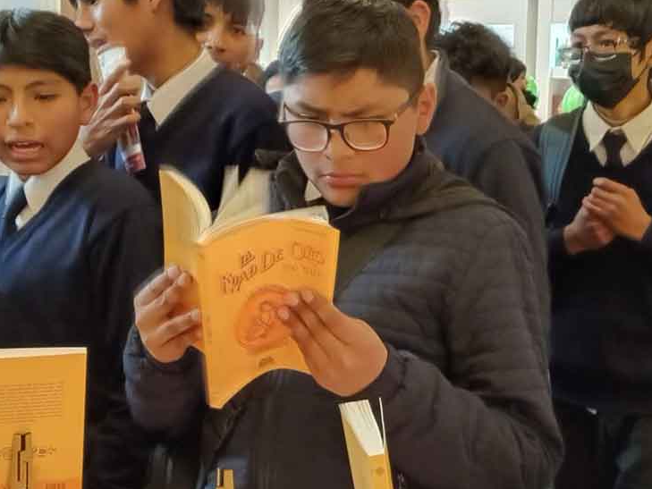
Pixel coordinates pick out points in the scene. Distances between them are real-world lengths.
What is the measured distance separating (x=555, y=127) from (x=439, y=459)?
158cm

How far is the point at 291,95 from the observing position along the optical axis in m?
1.32

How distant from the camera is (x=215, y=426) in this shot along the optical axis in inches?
52.4

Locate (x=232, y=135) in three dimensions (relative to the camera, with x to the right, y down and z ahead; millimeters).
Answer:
(-178, -207, 1890)

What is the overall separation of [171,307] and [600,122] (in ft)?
5.47

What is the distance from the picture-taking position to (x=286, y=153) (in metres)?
1.52

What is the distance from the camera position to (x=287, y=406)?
1.28m

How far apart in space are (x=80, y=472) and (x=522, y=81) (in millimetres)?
3123

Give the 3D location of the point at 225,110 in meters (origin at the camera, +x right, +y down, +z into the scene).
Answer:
(-0.19, -0.26, 1.91)

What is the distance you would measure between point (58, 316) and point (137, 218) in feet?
0.64

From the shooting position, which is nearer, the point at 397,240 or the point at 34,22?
the point at 397,240

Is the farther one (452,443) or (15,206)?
(15,206)

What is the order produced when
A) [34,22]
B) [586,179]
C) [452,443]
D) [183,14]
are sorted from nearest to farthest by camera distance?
[452,443] → [34,22] → [183,14] → [586,179]

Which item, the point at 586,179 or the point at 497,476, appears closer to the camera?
the point at 497,476

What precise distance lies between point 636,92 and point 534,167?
0.51m

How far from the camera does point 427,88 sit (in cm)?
143

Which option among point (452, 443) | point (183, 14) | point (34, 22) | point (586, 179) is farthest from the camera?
point (586, 179)

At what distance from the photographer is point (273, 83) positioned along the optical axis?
2.80 m

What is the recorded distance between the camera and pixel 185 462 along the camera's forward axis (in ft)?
4.55

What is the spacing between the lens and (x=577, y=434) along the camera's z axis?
8.29 ft

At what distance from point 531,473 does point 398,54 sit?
0.57 metres

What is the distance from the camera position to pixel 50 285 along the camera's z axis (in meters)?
1.57

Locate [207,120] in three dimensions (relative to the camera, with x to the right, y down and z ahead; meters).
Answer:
(-0.23, -0.24, 1.91)
